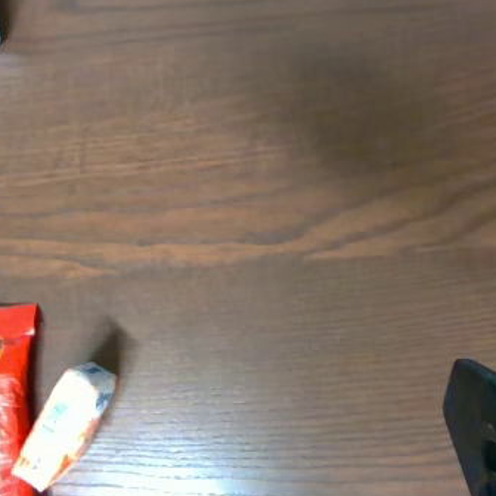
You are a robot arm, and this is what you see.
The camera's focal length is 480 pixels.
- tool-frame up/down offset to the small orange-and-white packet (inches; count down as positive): 7
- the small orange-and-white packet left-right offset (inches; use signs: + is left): 3
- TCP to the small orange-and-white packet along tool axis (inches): 6
